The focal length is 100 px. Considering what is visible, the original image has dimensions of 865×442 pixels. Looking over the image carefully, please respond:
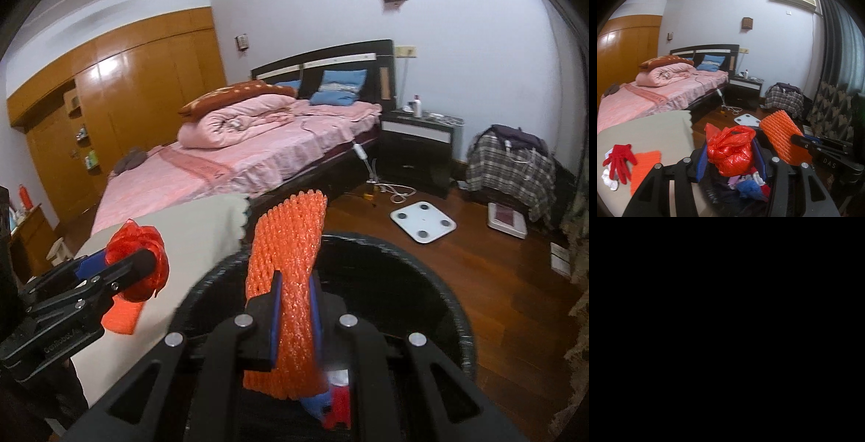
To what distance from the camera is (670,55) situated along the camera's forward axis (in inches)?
41.50

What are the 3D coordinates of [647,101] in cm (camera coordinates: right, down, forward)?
(-66.8, -9.5, 62.2)

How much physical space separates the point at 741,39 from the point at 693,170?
195.3 centimetres

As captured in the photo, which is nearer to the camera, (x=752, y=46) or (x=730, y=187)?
(x=730, y=187)

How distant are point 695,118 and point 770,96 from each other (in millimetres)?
1095

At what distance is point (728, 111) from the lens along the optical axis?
1.501 m

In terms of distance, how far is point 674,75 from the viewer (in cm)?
106.9

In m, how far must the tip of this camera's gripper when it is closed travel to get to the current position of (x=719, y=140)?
0.031

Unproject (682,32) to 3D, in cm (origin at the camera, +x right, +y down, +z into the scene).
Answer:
(-120.7, -203.0, 172.2)

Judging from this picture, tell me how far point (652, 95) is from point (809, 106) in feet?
6.667

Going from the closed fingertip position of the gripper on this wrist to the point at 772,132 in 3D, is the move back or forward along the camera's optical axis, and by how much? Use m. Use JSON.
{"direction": "forward", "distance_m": 0.053}

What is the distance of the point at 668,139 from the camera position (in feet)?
0.971

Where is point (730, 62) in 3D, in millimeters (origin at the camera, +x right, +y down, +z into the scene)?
(-13, -909, 1655)

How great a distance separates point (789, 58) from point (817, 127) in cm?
116.2

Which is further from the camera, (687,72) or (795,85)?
(795,85)

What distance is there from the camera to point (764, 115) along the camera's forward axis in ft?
4.982

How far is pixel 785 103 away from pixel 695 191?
1.570 meters

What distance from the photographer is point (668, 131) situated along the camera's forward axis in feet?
1.073

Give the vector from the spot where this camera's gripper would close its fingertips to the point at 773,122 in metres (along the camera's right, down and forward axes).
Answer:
(0.086, -0.018, 0.063)

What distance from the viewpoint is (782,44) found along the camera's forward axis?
49.37 inches

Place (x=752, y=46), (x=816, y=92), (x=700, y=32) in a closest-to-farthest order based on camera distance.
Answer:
1. (x=816, y=92)
2. (x=752, y=46)
3. (x=700, y=32)

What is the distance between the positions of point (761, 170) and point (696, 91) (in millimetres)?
1119

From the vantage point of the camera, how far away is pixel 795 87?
131.4 centimetres

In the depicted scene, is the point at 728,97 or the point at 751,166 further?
the point at 728,97

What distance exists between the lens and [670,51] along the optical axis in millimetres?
2043

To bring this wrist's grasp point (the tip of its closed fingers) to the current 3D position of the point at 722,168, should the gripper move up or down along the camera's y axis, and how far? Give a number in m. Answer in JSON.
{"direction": "down", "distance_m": 0.021}

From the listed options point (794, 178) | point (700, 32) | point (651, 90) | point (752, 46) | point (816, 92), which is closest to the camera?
point (794, 178)
